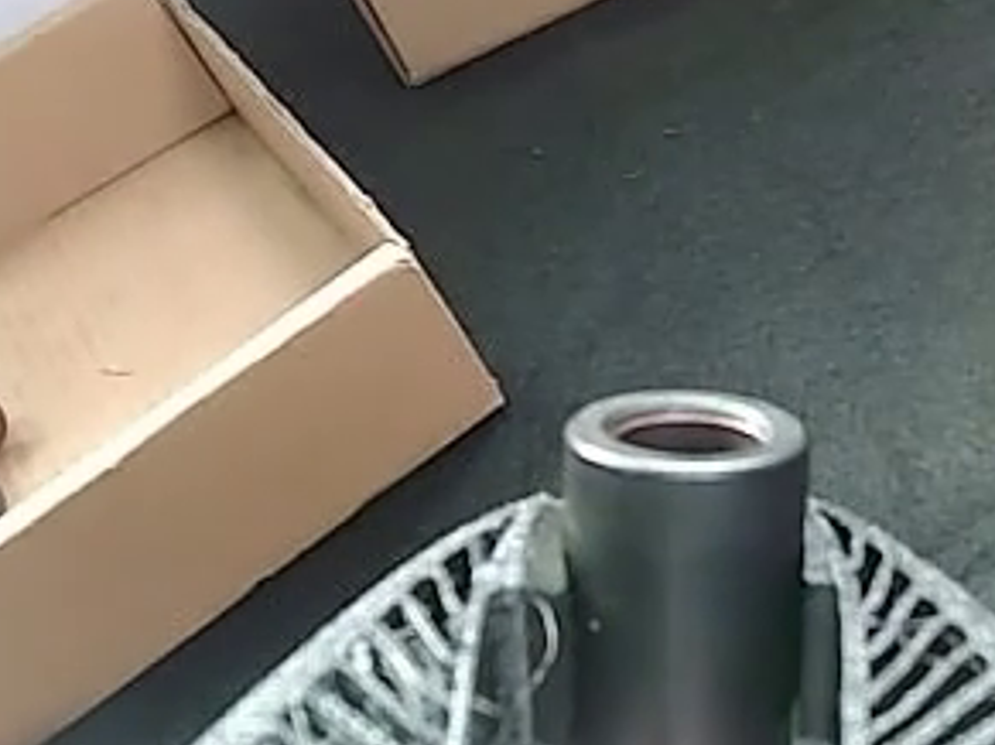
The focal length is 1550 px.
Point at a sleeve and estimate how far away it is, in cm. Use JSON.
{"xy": [682, 668], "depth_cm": 12.0}
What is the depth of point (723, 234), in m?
0.31
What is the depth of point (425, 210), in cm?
34.1
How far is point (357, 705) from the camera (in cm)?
10.4
